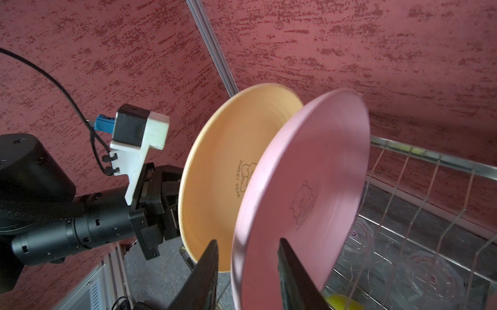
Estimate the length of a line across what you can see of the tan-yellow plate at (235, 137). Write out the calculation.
Real span ≈ 15.7 cm
Opposite edges: (190, 255), (266, 83)
Apparent span = √((266 − 190)² + (255 − 83)²) = 188 px
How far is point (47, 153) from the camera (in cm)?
15.5
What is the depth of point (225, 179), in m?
0.185
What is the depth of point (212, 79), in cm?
70.1
